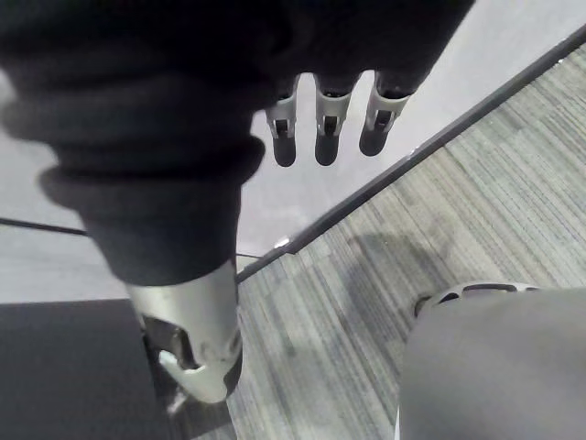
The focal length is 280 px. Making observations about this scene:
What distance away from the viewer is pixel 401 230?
66.7 cm

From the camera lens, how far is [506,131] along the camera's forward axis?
60.7 cm

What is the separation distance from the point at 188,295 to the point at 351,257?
669 mm

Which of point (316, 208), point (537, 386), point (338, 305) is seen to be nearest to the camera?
point (537, 386)

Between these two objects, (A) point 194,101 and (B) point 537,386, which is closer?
(A) point 194,101

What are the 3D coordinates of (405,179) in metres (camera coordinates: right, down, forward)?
(0.288, -0.124, 0.669)

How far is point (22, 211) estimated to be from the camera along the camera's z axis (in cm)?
27.9

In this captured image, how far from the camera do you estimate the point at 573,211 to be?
523 millimetres

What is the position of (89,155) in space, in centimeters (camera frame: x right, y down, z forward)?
(-4.3, -1.6, 6.0)

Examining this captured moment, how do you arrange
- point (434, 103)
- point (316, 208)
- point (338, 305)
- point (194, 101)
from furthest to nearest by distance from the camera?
point (338, 305) → point (316, 208) → point (434, 103) → point (194, 101)

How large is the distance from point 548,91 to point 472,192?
26.6 cm

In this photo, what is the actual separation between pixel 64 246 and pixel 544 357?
469 millimetres

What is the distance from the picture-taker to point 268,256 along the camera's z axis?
632 mm

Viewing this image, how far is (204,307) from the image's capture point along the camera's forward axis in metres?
0.083

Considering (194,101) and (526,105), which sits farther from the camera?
(526,105)

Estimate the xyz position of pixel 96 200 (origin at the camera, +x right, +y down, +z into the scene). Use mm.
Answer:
(-44, -7, 64)

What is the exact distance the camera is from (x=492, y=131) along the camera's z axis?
0.623 meters

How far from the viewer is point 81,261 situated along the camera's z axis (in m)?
0.377

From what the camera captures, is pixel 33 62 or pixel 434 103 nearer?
pixel 33 62

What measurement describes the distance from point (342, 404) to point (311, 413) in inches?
3.35

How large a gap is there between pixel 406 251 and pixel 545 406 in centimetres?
52.6

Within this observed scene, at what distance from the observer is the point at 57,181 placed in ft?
0.264

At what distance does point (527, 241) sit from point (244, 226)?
0.560 meters
